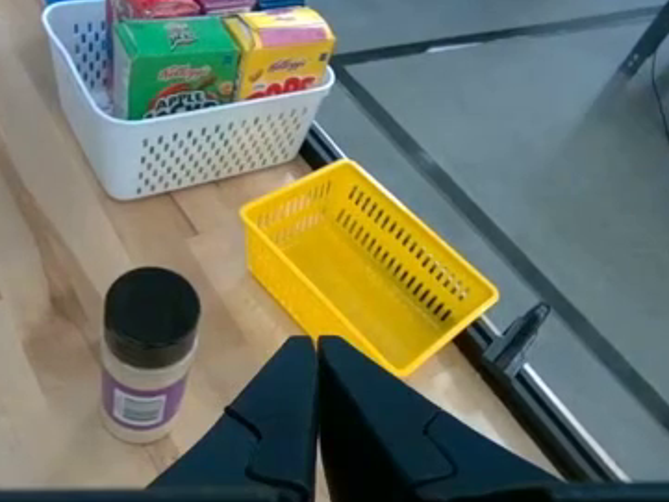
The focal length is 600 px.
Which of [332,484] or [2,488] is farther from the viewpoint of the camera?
[2,488]

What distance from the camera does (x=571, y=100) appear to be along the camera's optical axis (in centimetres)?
251.4

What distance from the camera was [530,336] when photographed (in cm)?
44.6

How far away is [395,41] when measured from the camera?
244.9 cm

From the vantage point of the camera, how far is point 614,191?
2.191 metres

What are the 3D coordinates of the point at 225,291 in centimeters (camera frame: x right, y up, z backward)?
(-7.8, -2.9, -42.1)

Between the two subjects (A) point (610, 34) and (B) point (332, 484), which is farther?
(A) point (610, 34)

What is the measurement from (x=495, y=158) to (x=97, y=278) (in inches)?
74.53

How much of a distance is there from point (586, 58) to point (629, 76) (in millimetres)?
198

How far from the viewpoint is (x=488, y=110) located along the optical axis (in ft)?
7.603

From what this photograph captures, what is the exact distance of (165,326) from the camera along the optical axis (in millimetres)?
267

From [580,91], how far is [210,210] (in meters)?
2.466

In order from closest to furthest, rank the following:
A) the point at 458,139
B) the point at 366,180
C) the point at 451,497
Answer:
1. the point at 451,497
2. the point at 366,180
3. the point at 458,139

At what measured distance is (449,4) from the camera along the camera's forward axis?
9.169 feet

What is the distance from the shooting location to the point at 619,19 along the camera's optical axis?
10.444 ft

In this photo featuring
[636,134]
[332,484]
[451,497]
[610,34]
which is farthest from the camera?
[610,34]

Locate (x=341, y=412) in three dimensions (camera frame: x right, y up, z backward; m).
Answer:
(0.001, -0.022, -0.084)

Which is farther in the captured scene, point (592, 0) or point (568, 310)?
point (592, 0)

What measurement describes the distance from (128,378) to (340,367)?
0.222 m

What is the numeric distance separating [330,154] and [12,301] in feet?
0.908

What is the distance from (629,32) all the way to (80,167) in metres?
3.246

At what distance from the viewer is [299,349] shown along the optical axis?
3.91 inches

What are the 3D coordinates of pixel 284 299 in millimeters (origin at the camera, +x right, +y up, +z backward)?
(-35, -33, -416)
